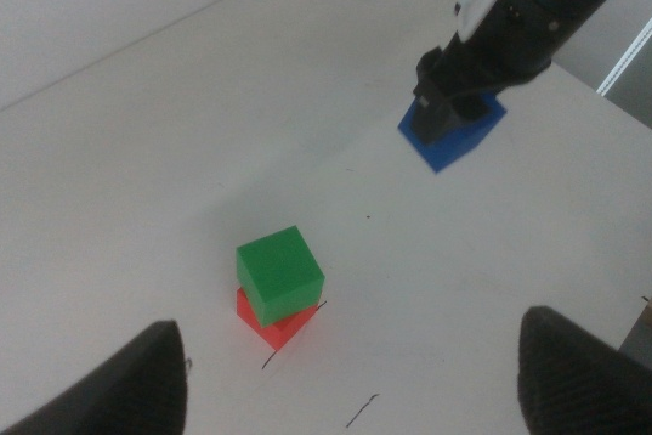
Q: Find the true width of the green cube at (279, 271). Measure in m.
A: 0.061
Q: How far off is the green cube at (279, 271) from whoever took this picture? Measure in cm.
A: 40.7
